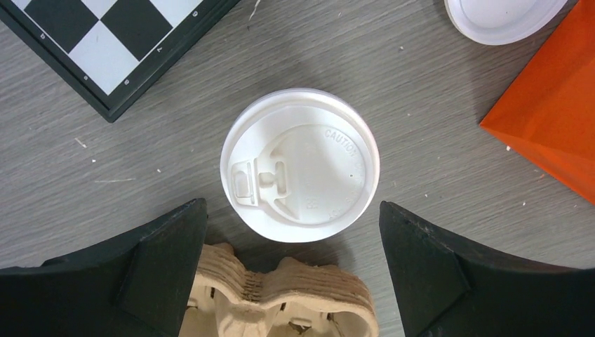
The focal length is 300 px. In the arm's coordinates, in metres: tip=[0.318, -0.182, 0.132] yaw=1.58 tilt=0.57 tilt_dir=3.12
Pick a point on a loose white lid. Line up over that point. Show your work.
Loose white lid: at (502, 17)
Spot straight below the gripper: (292, 194)
Error right in the image ≈ 0.155 m
Error up in the image ≈ 0.103 m
Image right, in the arm's axes = (cos(yaw), sin(yaw)) = (cos(1.58), sin(1.58)) = (-0.009, 1.000)
Image up, in the arm's axes = (-sin(yaw), cos(yaw)) = (-1.000, -0.009)
Move = error right × image right + error up × image up = 0.155 × (-0.009, 1.000) + 0.103 × (-1.000, -0.009) = (-0.104, 0.154) m
Target = tip + move = (0.318, -0.182) + (-0.104, 0.154) = (0.214, -0.028) m
Length of the move = √((-0.104)² + 0.154²) = 0.186 m
Lined up before moving (within 0.02 m)? 0.186 ≥ 0.02, so no
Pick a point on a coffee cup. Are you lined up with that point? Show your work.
Coffee cup: at (300, 165)
Spot straight below the gripper: (292, 194)
Error right in the image ≈ 0.004 m
Error up in the image ≈ 0.016 m
Image right, in the arm's axes = (cos(yaw), sin(yaw)) = (cos(1.58), sin(1.58)) = (-0.009, 1.000)
Image up, in the arm's axes = (-sin(yaw), cos(yaw)) = (-1.000, -0.009)
Move = error right × image right + error up × image up = 0.004 × (-0.009, 1.000) + 0.016 × (-1.000, -0.009) = (-0.016, 0.004) m
Target = tip + move = (0.318, -0.182) + (-0.016, 0.004) = (0.302, -0.178) m
Length of the move = √((-0.016)² + 0.004²) = 0.016 m
Lined up (within 0.02 m)? 0.016 < 0.02, so yes
